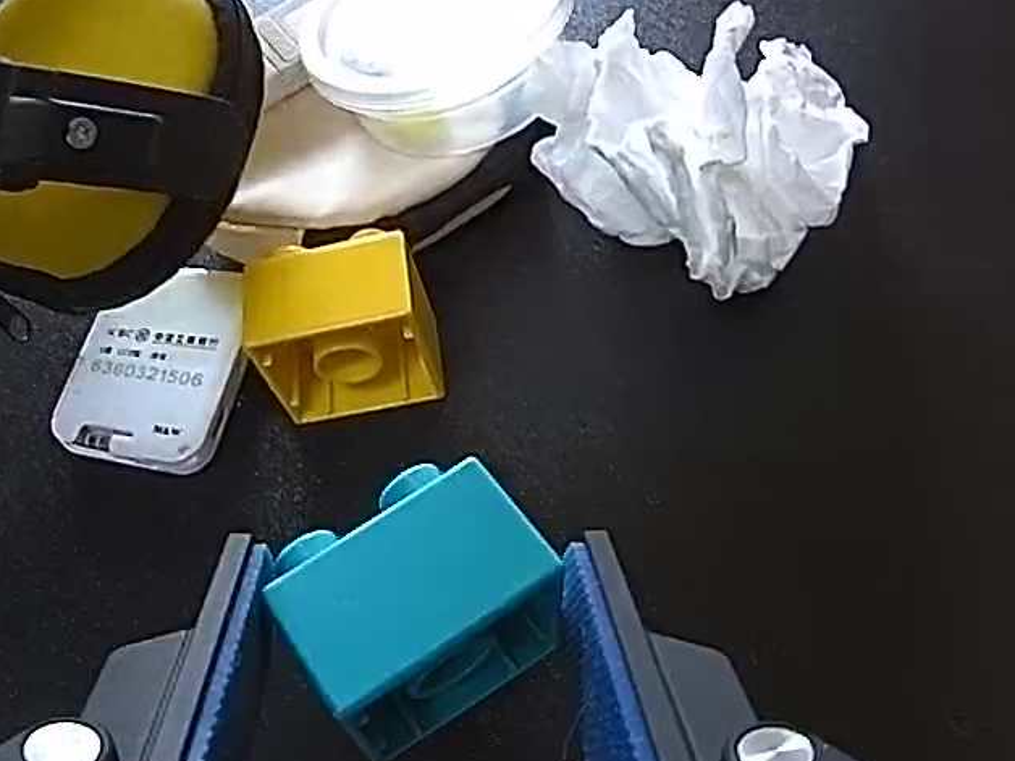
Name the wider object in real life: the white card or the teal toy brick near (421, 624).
The white card.
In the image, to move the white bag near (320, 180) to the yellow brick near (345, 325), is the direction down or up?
Down.
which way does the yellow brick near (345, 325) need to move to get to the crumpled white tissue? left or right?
Right.
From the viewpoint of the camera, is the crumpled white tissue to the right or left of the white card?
Right.
